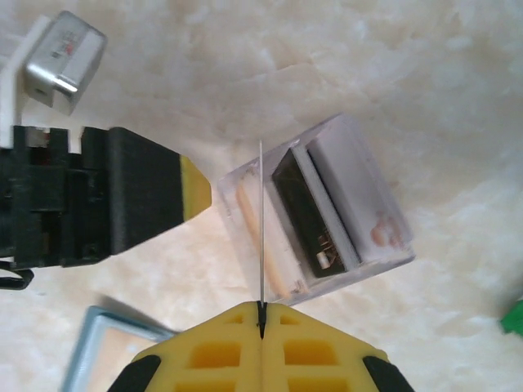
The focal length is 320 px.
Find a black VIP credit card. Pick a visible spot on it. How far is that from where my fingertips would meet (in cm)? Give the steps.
Where the fingertips would meet: pixel (263, 320), depth: about 9.3 cm
Black VIP credit card: pixel (315, 238), depth: about 21.5 cm
Ahead = object depth - fingertip depth = 21.5 - 9.3 = 12.2 cm
Right of the fingertips: about 3.5 cm
Down from the fingertips: about -0.9 cm
Straight-line distance = sqrt(ahead^2 + right^2 + down^2) = sqrt(12.2^2 + 3.5^2 + (-0.9)^2) = 12.7 cm
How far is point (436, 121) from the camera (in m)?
0.26
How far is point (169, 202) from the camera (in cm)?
16.2
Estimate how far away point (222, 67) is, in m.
0.30
